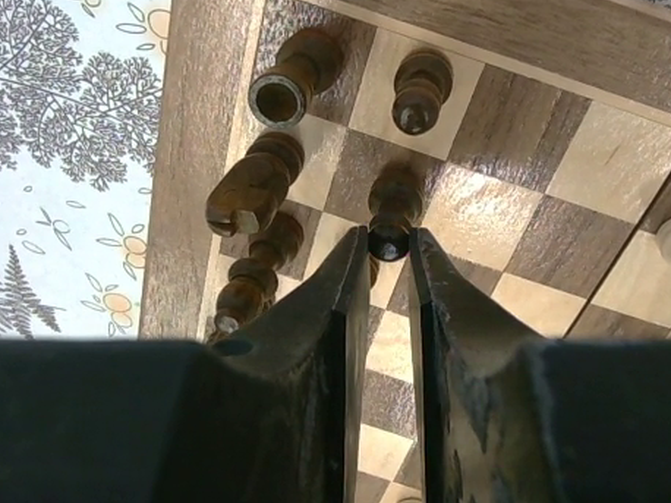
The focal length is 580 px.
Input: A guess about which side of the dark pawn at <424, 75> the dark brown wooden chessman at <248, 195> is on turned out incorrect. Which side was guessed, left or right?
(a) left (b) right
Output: b
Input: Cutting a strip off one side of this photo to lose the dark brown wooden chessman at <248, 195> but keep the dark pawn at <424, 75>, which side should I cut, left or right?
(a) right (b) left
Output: b
